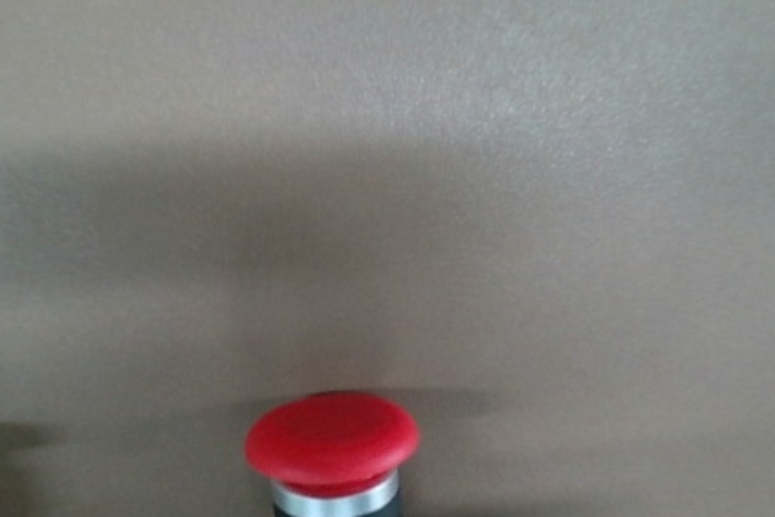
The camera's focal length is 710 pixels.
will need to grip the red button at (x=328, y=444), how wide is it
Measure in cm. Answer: 4
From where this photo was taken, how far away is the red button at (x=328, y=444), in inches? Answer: 6
